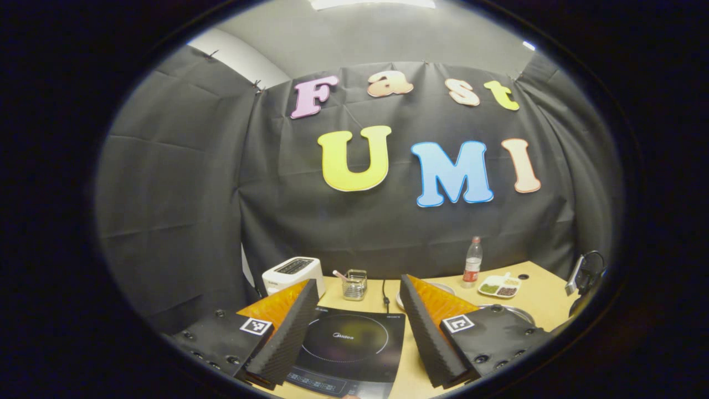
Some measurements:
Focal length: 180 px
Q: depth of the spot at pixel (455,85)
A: 67.6 cm
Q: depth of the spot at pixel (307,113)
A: 83.8 cm
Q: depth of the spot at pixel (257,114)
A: 90.1 cm
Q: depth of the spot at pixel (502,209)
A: 61.9 cm
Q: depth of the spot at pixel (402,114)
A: 74.0 cm
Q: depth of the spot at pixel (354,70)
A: 80.9 cm
